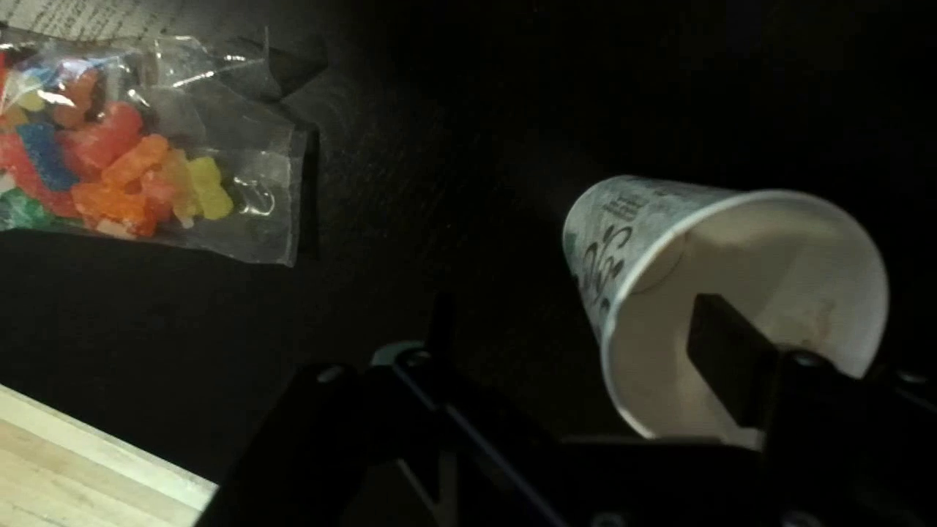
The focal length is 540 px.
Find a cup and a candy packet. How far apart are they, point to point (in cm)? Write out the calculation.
Cup: pixel (805, 260), depth ≈ 18.2 cm
Candy packet: pixel (151, 156), depth ≈ 22.5 cm
Gap in the image plane ≈ 25.1 cm
Depth gap = 22.5 - 18.2 = 4.3 cm
Straight-line distance = √(gap in the image plane² + depth gap²) = √(25.1² + 4.3²) = 25.5 cm
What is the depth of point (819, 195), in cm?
27.0
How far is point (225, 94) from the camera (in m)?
0.220
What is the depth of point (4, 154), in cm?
21.7
